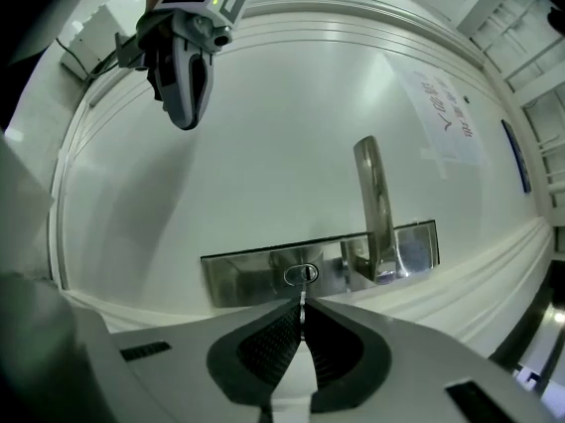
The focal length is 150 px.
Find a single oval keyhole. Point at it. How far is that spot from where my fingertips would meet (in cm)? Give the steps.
Where the fingertips would meet: pixel (293, 299), depth ≈ 10.7 cm
Single oval keyhole: pixel (300, 273), depth ≈ 16.6 cm
Forward = object depth - fingertip depth = 16.6 - 10.7 = 5.9 cm
Right of the fingertips ≈ 0.4 cm
Down from the fingertips ≈ -0.3 cm
Distance = √(forward² + right² + down²) = √(5.9² + 0.4² + (-0.3)²) = 5.9 cm
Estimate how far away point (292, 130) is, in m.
0.186
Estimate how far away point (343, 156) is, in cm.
18.5
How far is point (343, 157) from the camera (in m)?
0.185
